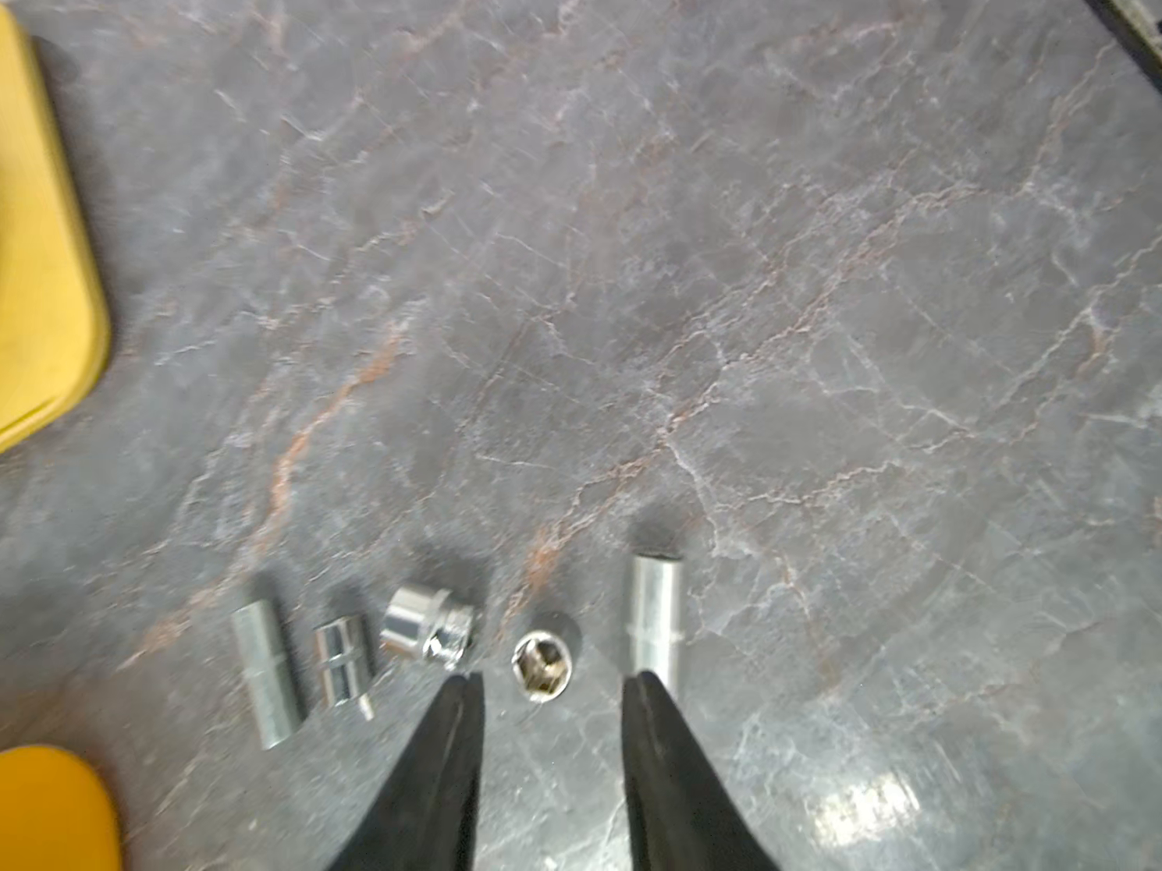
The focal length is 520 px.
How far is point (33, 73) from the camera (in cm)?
25.6
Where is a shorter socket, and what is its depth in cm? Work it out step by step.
Position in the image: (428, 622)
Endpoints: (386, 611), (472, 636)
Size in the image = sqrt((472 - 386)**2 + (636 - 611)**2) = 90 px
Actual size ~ 3.1 cm
Depth = focal length * actual size / size in the image = 520 * 3.1 / 90 = 17.9 cm
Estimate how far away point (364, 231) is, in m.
0.23
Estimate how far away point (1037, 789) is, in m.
0.16
